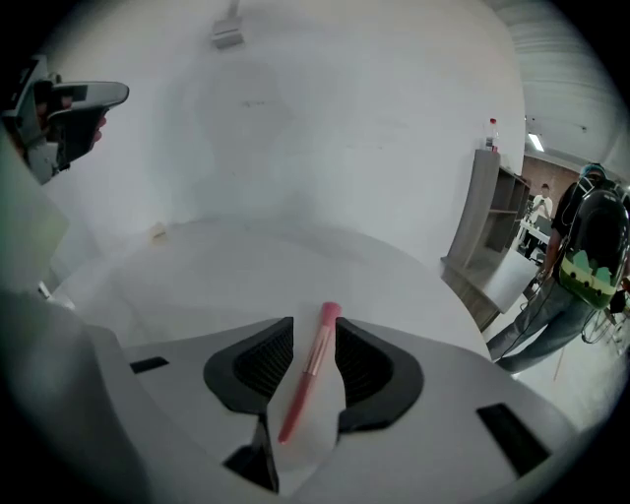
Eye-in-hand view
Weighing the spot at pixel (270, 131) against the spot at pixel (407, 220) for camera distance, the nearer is the spot at pixel (270, 131).
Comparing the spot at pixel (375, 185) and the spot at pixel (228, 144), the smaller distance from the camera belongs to the spot at pixel (228, 144).
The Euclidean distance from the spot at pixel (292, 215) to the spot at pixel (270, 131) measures 0.256m.
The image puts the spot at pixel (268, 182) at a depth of 0.409m.
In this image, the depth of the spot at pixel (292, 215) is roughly 0.472m.
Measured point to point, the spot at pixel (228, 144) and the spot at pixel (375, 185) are 0.468m apart.
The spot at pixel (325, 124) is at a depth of 0.348m.
